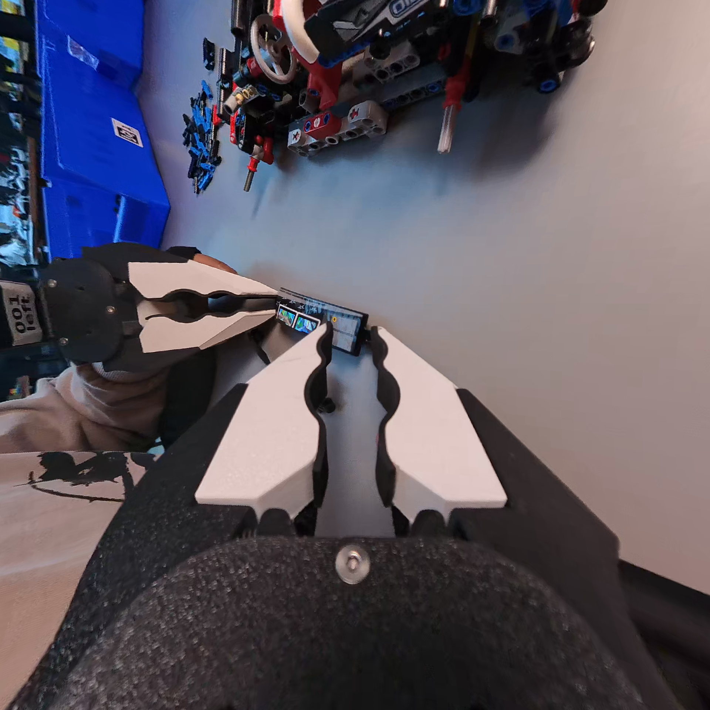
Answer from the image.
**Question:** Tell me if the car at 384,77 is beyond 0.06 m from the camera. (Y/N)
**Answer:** Y

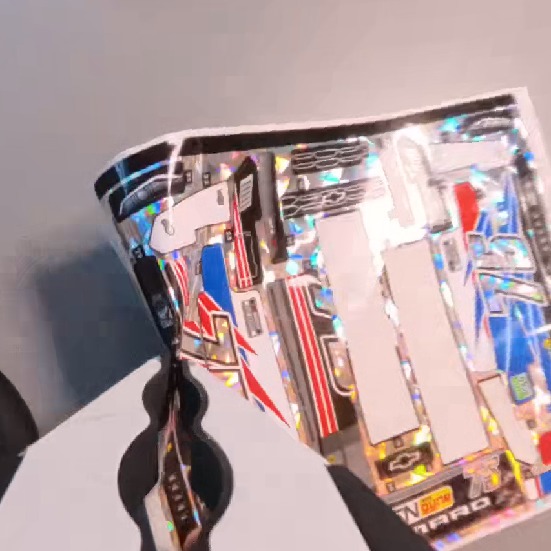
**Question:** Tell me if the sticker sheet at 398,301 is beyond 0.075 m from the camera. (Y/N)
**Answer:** Y

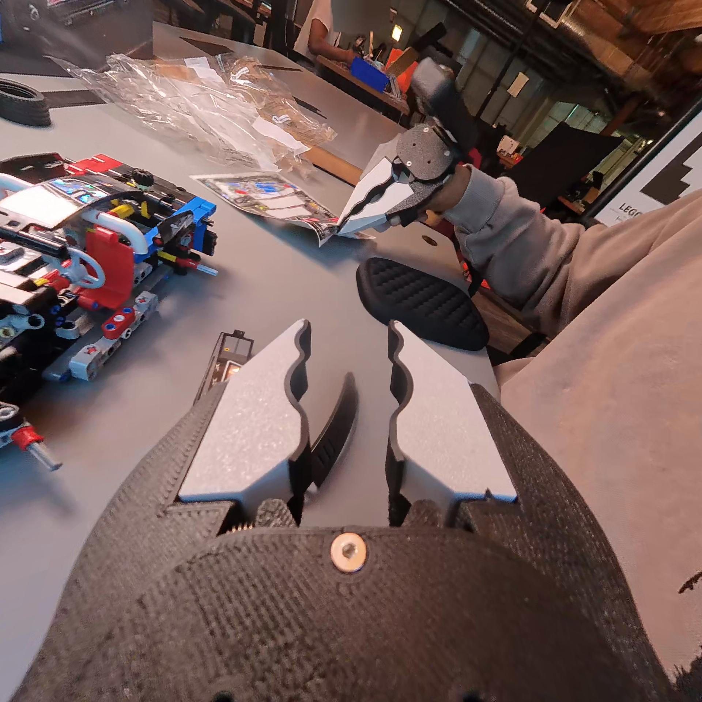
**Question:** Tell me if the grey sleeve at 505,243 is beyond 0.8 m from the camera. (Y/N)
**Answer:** N

